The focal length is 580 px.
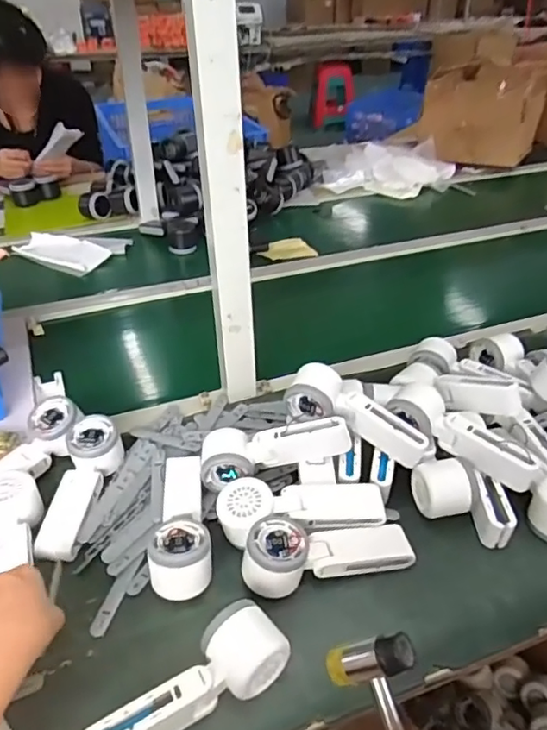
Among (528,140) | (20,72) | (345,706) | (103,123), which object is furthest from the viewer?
(103,123)

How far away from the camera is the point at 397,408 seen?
0.639m

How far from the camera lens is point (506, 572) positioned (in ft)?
1.899

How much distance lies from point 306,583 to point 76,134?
1.388 metres

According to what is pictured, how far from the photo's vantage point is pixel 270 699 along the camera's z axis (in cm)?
47.9

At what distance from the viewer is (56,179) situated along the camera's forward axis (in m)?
1.518

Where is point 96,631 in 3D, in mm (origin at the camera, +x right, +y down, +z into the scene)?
(-161, 242, 524)

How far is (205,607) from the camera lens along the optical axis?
546mm

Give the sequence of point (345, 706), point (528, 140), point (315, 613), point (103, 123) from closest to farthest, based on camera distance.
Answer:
point (345, 706)
point (315, 613)
point (528, 140)
point (103, 123)

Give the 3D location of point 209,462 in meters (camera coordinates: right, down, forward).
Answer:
(-0.071, 0.107, 0.633)

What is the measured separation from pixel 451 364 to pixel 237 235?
34.5cm

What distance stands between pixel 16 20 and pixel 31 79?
0.186 metres

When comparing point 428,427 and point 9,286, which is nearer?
point 428,427

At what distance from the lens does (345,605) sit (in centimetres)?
54.2

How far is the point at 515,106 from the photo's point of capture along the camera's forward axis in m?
1.490

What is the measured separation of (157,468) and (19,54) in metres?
1.310

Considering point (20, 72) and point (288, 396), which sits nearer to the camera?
point (288, 396)

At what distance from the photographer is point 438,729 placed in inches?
34.62

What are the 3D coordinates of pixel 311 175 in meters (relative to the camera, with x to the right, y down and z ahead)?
(0.098, -0.495, 1.506)

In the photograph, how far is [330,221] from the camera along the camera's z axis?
1.451m

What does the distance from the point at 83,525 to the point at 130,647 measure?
14.0cm

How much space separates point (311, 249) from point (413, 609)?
2.667 feet

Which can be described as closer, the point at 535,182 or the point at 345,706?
the point at 345,706
